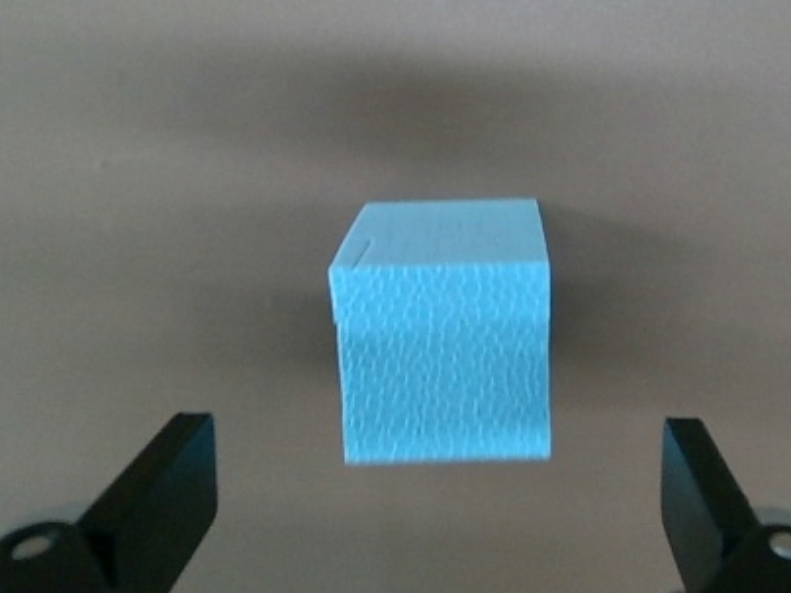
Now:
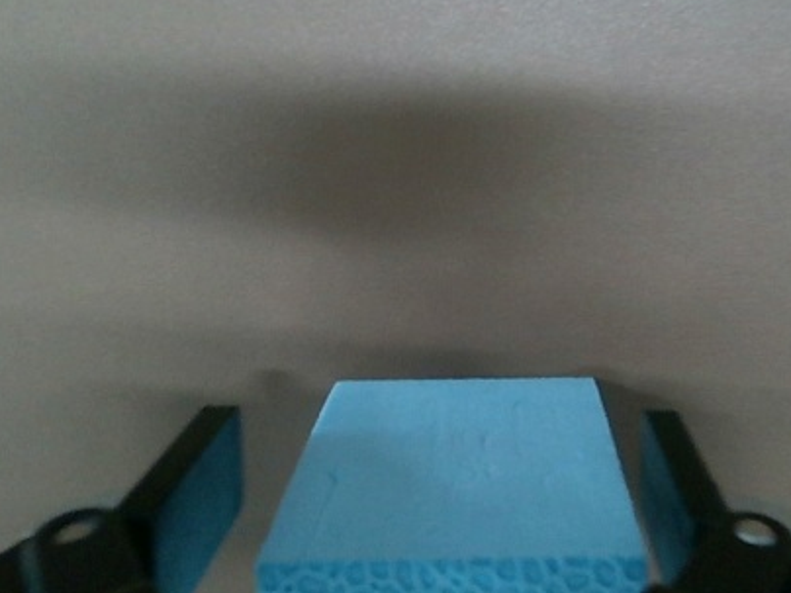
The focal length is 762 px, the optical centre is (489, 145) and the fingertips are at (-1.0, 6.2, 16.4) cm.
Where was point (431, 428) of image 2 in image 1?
[428, 223]
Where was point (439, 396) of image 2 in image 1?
[434, 208]
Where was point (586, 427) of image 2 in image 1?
[526, 220]
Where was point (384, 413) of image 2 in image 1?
[397, 217]
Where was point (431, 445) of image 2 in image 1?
[428, 230]
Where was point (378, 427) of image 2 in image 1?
[394, 224]
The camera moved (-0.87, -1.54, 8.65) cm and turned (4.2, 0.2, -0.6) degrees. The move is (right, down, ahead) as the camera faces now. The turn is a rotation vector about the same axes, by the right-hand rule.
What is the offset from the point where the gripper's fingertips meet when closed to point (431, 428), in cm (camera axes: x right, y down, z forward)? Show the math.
In image 1: (428, 223)
Lens distortion: small
With the camera's turn undone = (428, 223) rotated by (-4.2, -0.2, 0.6) degrees = (424, 279)
Parallax in y = 279 - 428 = -149 px
Pixels from centre = 279 - 145 = 134 px
Depth = (focal length · move down - pixels from centre · move ahead) / parallax = (762 · (-1.54) - 134 · 8.65) / (-149) = (-1173.48 - 1159.1) / (-149) = -2332.58 / (-149) = 15.7 cm
Right of the camera = (x - centre x) · depth / focal length = (431 - 489) · 15.7 / 762 = -1.2 cm
Down from the camera = (y - centre y) · depth / focal length = (428 - 145) · 15.7 / 762 = 5.8 cm
Offset = (right, down, depth) - fingertips = (-1.2, 5.8, 15.7) - (-1.0, 6.2, 16.4) = (-0.2, -0.4, -0.7) cm
Between the fingers? yes
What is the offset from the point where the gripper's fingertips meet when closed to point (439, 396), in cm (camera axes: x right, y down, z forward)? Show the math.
In image 1: (434, 208)
Lens distortion: small
With the camera's turn undone = (434, 208) rotated by (-4.2, -0.2, 0.6) degrees = (430, 264)
Parallax in y = 264 - 396 = -132 px
Pixels from centre = 264 - 145 = 119 px
Depth = (focal length · move down - pixels from centre · move ahead) / parallax = (762 · (-1.54) - 119 · 8.65) / (-132) = (-1173.48 - 1029.35) / (-132) = -2202.83 / (-132) = 16.7 cm
Right of the camera = (x - centre x) · depth / focal length = (439 - 489) · 16.7 / 762 = -1.1 cm
Down from the camera = (y - centre y) · depth / focal length = (396 - 145) · 16.7 / 762 = 5.5 cm
Offset = (right, down, depth) - fingertips = (-1.1, 5.5, 16.7) - (-1.0, 6.2, 16.4) = (-0.1, -0.7, 0.3) cm
Between the fingers? yes
